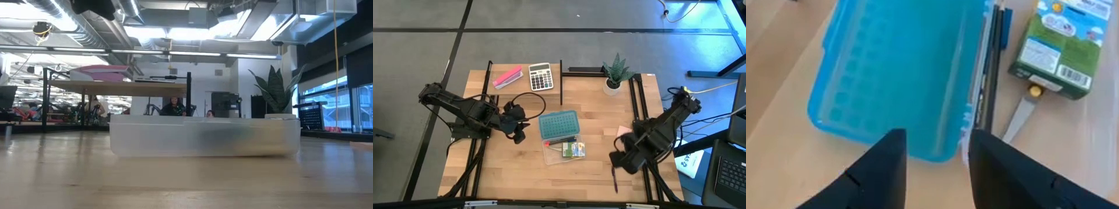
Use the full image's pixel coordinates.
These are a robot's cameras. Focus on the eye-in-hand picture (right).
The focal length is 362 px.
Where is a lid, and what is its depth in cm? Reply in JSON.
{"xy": [900, 86], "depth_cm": 35.4}
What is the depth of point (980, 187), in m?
0.092
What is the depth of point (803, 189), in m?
0.320
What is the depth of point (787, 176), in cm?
32.3
